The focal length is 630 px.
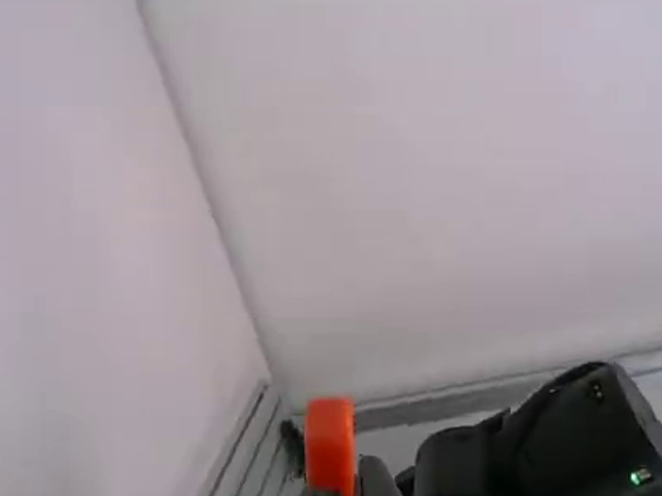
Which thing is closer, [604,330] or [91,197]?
[91,197]

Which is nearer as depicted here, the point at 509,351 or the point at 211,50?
the point at 211,50

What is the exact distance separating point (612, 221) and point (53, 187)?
2.303 ft

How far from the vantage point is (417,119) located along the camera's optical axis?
0.864m

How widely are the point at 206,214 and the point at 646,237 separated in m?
0.626

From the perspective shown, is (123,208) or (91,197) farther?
(123,208)

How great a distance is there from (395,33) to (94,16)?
0.374 m

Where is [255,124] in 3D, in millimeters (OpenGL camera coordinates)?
(-107, 175, -904)

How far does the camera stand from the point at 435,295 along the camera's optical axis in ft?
3.066

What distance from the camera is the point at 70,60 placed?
2.259 ft

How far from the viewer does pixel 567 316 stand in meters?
0.910

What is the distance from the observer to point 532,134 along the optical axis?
844 millimetres

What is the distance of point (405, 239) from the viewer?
3.010 ft

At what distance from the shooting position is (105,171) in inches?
27.63

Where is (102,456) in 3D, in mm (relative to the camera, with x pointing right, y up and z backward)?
(-212, -194, -580)

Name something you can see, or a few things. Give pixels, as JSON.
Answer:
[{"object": "cable tie", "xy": [331, 440]}]

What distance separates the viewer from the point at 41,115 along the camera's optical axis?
2.030 feet

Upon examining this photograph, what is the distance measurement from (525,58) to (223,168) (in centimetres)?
44.6
